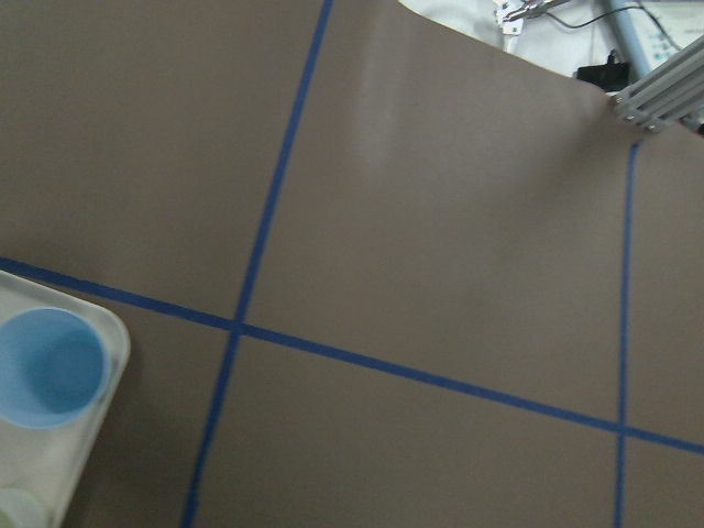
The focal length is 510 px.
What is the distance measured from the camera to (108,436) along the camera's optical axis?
402mm

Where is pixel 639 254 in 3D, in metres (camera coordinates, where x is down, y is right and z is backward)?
(-0.014, 0.329, -0.586)

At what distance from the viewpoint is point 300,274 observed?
0.474 metres

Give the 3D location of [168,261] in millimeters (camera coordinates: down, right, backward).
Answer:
(-5, -160, -446)

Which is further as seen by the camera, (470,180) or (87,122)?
(470,180)

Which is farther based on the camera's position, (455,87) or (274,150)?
(455,87)

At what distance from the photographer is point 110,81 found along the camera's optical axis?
0.468 metres

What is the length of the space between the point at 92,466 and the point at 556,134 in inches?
22.45

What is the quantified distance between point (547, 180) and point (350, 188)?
0.232m

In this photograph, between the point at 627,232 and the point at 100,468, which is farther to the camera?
the point at 627,232

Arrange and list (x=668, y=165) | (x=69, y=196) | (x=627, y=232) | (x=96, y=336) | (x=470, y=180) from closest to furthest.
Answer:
(x=96, y=336) → (x=69, y=196) → (x=470, y=180) → (x=627, y=232) → (x=668, y=165)

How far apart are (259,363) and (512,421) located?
25.1 centimetres

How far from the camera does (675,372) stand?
56.2 centimetres

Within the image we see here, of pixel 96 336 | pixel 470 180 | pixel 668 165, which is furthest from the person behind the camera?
pixel 668 165

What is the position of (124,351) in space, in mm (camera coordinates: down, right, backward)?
(68, -184, -413)

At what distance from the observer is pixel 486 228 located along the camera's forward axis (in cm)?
53.9

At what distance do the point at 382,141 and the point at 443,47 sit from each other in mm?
147

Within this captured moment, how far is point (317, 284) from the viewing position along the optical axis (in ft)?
1.564

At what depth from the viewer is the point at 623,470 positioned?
0.516 m

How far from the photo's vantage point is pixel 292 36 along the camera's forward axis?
53.1 cm

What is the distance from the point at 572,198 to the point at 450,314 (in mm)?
210

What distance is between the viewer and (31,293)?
1.328 feet

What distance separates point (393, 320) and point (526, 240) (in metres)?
0.179
